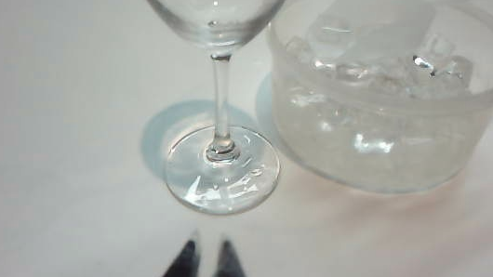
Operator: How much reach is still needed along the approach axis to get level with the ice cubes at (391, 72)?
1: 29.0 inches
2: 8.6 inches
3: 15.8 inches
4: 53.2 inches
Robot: 2
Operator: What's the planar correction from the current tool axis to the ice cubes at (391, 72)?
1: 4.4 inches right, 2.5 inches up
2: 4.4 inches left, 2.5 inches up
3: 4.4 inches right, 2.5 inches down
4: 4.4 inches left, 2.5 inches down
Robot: 3
